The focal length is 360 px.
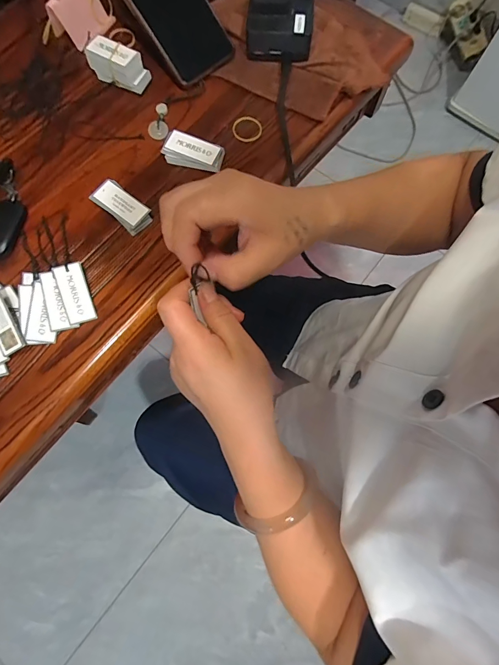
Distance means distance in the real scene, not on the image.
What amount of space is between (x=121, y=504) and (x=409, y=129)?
60.93 inches

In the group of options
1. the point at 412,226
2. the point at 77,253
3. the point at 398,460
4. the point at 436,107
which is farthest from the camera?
the point at 436,107

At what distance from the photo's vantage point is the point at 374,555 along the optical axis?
0.198m

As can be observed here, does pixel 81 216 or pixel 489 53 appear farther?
pixel 489 53

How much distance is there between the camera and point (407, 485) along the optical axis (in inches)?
7.81

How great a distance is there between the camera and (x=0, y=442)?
31.7 centimetres

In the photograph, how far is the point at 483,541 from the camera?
0.540 feet

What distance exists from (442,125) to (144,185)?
4.386 feet

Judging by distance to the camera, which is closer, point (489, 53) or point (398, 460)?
point (398, 460)

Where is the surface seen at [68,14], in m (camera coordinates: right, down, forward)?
(-0.209, -0.367, 0.411)

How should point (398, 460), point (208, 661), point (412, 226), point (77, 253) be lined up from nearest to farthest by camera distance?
point (398, 460) → point (412, 226) → point (77, 253) → point (208, 661)

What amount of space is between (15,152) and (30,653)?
1.229 metres

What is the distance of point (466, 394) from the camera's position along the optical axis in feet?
0.586

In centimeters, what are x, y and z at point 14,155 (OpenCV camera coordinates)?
(-26.2, -19.8, 39.8)

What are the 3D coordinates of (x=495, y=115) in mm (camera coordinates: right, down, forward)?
(800, -708, 1166)

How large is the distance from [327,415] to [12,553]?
1.118 m

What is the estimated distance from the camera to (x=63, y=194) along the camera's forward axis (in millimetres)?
379

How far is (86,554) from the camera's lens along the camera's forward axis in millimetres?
1001

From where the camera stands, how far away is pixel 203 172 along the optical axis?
1.278 ft

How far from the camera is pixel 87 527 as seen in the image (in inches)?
40.16

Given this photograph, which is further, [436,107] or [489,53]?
[436,107]

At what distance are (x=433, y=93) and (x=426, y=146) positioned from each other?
0.611 feet

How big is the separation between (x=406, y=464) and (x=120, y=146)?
1.353ft
